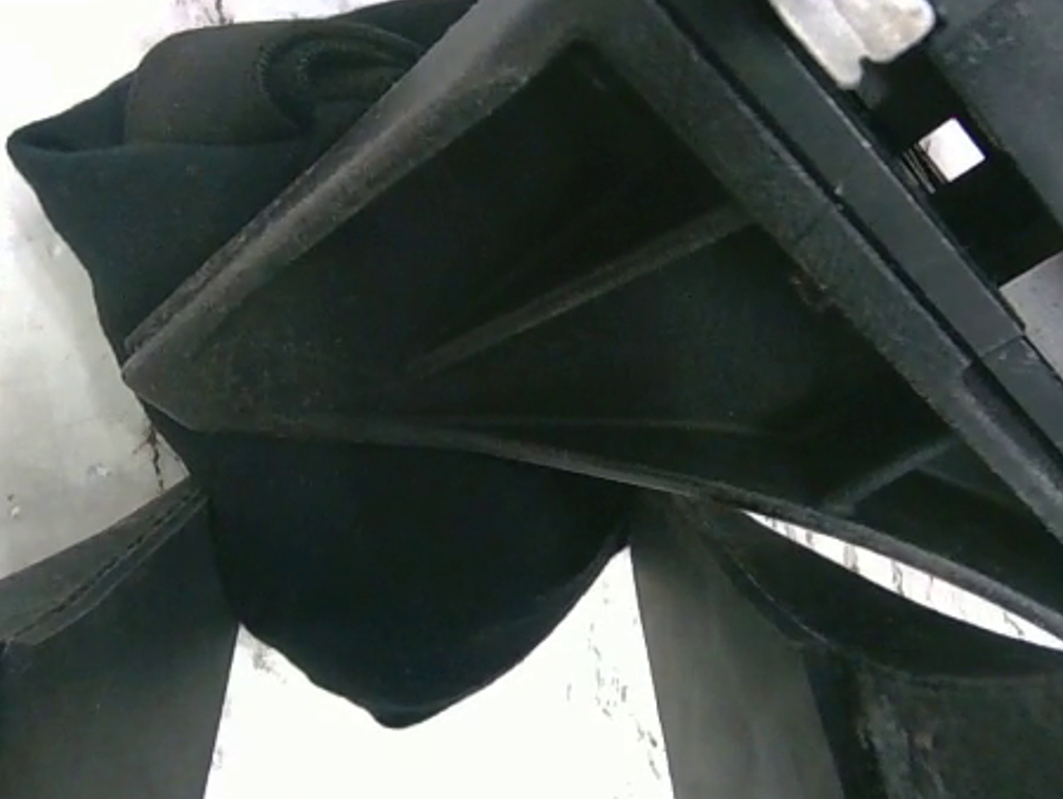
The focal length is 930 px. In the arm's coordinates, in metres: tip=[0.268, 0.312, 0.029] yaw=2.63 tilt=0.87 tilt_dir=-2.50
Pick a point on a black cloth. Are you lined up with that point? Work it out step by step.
Black cloth: at (407, 575)
Going straight down, the gripper lands at: (436, 472)
Offset right in the picture ≈ -0.013 m
Offset up in the picture ≈ -0.009 m
Picture right, in the arm's axes = (cos(yaw), sin(yaw)) = (cos(2.63), sin(2.63)) = (-0.872, 0.490)
Picture up, in the arm's axes = (-sin(yaw), cos(yaw)) = (-0.490, -0.872)
Move = offset right × picture right + offset up × picture up = -0.013 × (-0.872, 0.490) + (-0.009) × (-0.490, -0.872) = (0.016, 0.001) m
Target = tip + move = (0.268, 0.312) + (0.016, 0.001) = (0.284, 0.313) m
Length of the move = √(0.016² + 0.001²) = 0.016 m
Lined up (within 0.02 m)? 0.016 < 0.02, so yes
